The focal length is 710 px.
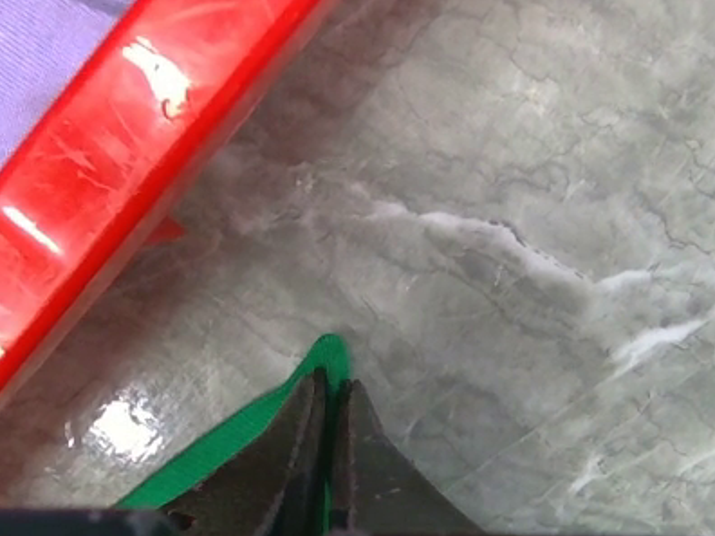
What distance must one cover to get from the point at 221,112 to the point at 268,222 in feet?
0.254

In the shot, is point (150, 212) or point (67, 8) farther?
point (67, 8)

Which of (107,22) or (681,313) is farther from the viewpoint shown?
(681,313)

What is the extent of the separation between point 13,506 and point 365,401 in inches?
3.35

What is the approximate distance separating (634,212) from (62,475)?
0.137 meters

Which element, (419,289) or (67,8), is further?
(419,289)

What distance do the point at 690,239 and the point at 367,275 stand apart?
7.1 cm

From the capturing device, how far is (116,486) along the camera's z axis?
0.502ft

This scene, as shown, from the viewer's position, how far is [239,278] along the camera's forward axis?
151 mm

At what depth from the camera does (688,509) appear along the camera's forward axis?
158 mm

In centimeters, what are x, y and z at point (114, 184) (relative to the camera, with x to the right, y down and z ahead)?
(-2.5, -0.8, 7.2)

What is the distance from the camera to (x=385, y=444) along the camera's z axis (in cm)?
10.5

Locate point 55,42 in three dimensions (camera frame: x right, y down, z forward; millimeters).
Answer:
(-43, -32, 102)

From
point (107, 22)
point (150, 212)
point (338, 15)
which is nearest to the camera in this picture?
point (150, 212)

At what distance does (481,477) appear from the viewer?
0.156 meters

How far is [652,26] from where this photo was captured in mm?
151

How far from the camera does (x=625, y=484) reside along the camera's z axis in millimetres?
157

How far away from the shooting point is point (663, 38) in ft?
0.496

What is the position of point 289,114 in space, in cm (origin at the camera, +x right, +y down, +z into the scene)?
(-1.4, -3.2, 14.9)

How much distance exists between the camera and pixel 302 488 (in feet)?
0.288

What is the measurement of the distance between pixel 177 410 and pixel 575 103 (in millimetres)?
108

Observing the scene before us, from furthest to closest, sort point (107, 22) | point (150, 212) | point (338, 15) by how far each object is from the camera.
point (338, 15) > point (107, 22) > point (150, 212)
